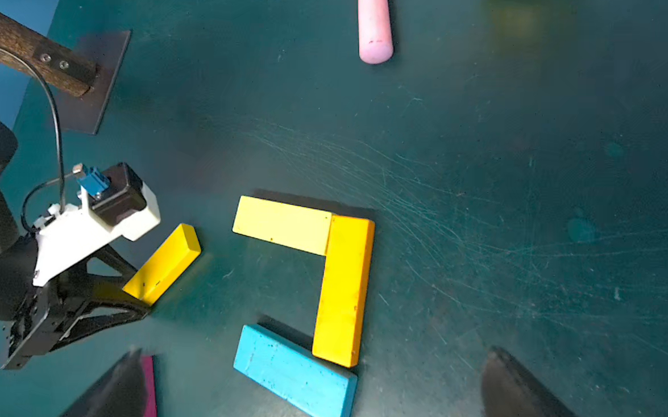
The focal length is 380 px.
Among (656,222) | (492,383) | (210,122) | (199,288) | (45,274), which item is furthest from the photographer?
(210,122)

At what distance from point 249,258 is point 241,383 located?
0.088 m

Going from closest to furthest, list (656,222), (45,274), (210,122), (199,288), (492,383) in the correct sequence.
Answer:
(492,383), (656,222), (45,274), (199,288), (210,122)

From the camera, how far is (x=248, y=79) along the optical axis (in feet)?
1.207

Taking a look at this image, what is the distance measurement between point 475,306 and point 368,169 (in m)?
0.111

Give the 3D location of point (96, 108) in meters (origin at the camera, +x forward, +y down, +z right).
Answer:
(0.493, -0.130, -0.330)

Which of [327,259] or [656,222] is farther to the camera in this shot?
[327,259]

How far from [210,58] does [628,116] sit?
0.367 metres

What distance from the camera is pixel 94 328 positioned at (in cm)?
32.0

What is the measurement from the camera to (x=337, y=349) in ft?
0.851

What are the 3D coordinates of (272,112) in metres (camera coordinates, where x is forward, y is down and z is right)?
(0.345, -0.084, -0.059)

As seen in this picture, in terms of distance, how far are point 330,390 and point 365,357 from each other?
0.029 m

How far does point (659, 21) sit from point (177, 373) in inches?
16.12

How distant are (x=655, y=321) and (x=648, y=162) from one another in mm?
76

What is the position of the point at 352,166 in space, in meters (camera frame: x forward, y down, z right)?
(0.296, -0.032, 0.013)

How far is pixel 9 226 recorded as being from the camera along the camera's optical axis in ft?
0.806

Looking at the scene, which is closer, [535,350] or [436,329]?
[535,350]

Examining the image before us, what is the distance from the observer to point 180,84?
16.48 inches

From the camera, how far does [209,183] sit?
362mm

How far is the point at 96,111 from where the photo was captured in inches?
19.29

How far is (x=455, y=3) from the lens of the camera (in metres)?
0.283

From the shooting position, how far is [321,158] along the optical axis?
1.016ft

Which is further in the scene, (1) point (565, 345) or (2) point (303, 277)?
(2) point (303, 277)
